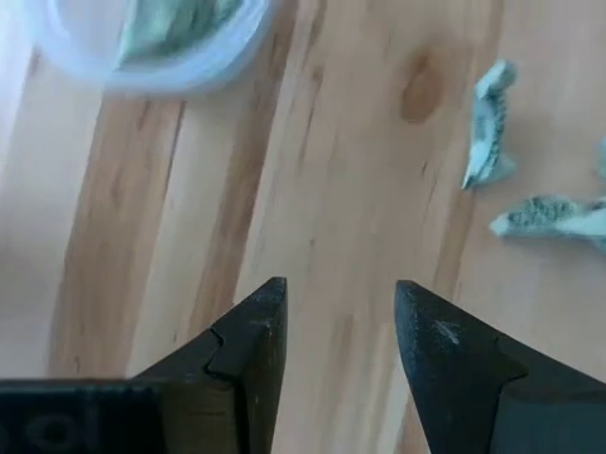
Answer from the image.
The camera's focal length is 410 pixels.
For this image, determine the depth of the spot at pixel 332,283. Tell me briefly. Around 18.8 centimetres.
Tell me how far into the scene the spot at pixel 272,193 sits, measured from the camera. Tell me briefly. The camera is 19.4 centimetres from the spot at pixel 272,193.
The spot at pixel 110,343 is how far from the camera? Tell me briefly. 19.8 centimetres, roughly.
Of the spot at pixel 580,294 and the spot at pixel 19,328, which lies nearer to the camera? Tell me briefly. The spot at pixel 580,294, it seems.
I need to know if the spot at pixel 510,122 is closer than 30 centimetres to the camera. Yes.
